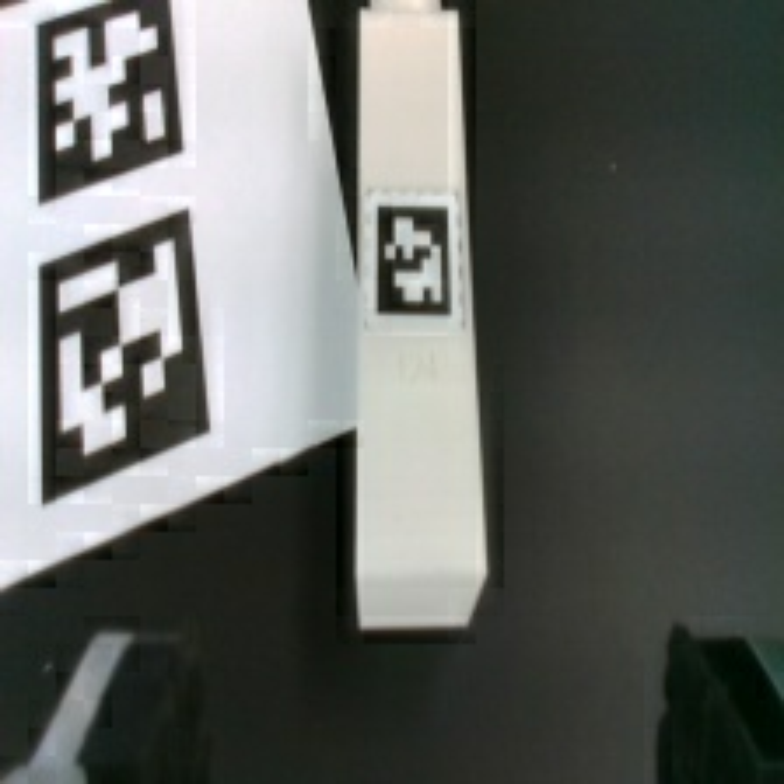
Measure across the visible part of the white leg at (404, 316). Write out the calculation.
Physical size ≈ 2.8 cm
Opposite edges: (365, 316), (470, 316)
Size in the image = 470 − 365 = 105 px
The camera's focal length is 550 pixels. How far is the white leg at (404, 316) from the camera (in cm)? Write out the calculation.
Distance from the camera = focal length × physical size / size in the image = 550 × 2.8 / 105 = 14.7 cm
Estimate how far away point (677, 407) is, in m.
0.173
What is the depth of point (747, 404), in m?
0.174
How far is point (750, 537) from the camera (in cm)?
16.3
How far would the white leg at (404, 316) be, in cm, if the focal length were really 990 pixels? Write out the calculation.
Distance from the camera = focal length × physical size / size in the image = 990 × 2.8 / 105 = 26.4 cm
